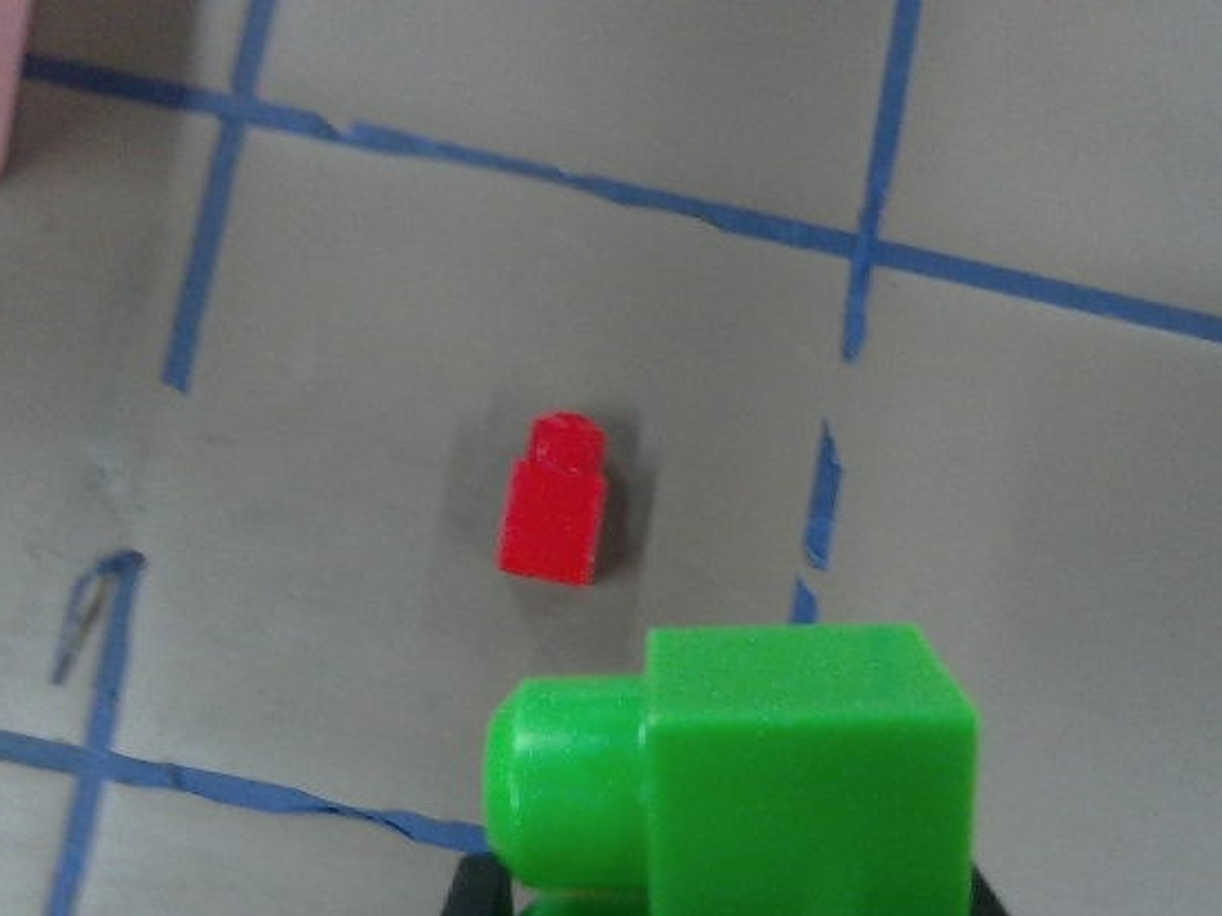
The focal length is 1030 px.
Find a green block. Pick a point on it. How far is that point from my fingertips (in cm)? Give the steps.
Where the fingertips would meet: pixel (710, 903), depth ≈ 16.0 cm
Green block: pixel (759, 797), depth ≈ 11.5 cm
Ahead = object depth − fingertip depth = 11.5 − 16.0 = -4.5 cm
Right of the fingertips ≈ 0.2 cm
Down from the fingertips ≈ -2.8 cm
Distance = √(ahead² + right² + down²) = √((-4.5)² + 0.2² + (-2.8)²) = 5.3 cm
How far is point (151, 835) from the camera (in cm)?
36.3
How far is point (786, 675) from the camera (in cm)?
12.4
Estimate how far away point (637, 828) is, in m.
0.122
